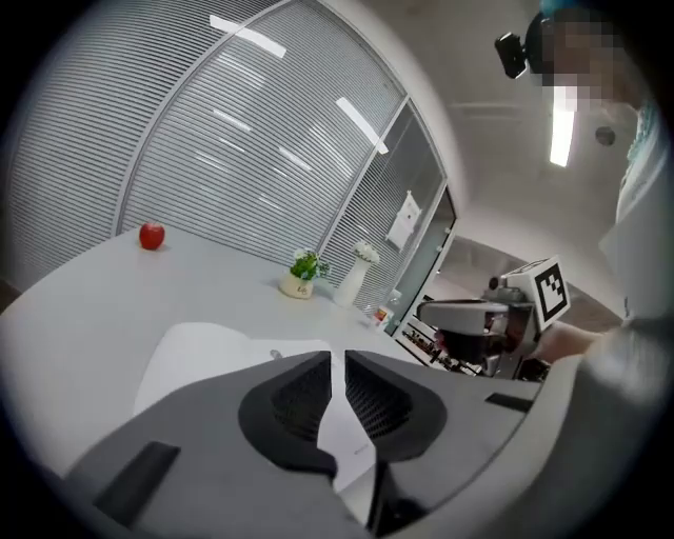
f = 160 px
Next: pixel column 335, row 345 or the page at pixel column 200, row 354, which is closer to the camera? the page at pixel column 200, row 354
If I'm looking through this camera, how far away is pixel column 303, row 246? 0.972 meters
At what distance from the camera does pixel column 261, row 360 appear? 0.231 meters
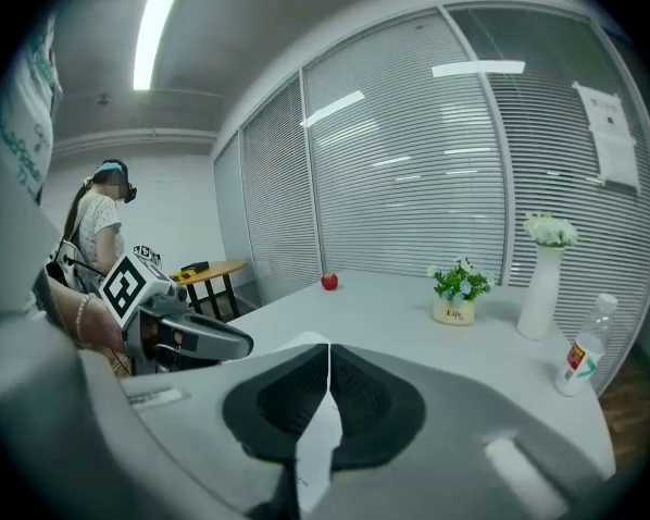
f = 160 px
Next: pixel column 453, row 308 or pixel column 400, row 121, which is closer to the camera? pixel column 453, row 308
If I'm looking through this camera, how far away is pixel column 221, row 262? 1.984 meters
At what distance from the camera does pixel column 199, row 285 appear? 2.444 meters
